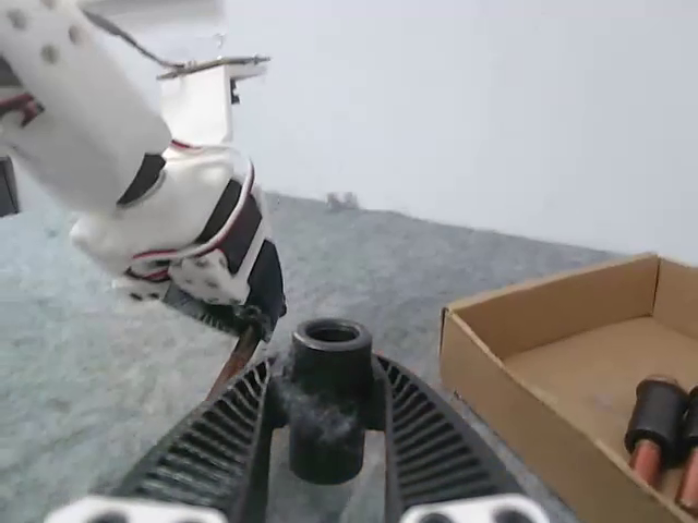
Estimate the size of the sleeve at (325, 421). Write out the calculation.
Actual size ≈ 3.6 cm
Endpoints: (318, 319), (330, 483)
Apparent size = √((330 − 318)² + (483 − 319)²) = 164 px
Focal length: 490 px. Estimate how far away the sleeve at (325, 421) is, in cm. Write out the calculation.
Distance = focal length × actual size ÷ apparent size = 490 × 3.6 ÷ 164 = 10.8 cm
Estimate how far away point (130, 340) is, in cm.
30.3
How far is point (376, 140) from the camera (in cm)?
48.6
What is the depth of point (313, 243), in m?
0.44
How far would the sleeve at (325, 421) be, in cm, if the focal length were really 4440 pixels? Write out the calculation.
Distance = focal length × actual size ÷ apparent size = 4440 × 3.6 ÷ 164 = 97.5 cm
